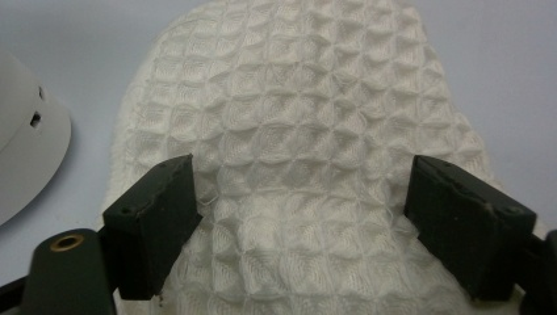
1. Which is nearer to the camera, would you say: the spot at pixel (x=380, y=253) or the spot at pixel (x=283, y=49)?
The spot at pixel (x=380, y=253), it seems.
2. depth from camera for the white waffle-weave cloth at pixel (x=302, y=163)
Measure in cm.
Roughly 10.1 cm from the viewpoint.
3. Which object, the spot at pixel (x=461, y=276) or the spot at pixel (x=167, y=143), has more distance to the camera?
It's the spot at pixel (x=167, y=143).
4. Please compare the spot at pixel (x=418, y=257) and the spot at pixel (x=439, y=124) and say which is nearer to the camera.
Should be the spot at pixel (x=418, y=257).
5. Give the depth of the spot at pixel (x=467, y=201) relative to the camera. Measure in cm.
Around 7.2 cm.
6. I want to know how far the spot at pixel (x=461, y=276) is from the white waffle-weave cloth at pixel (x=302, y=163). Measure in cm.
approx 5.6 cm
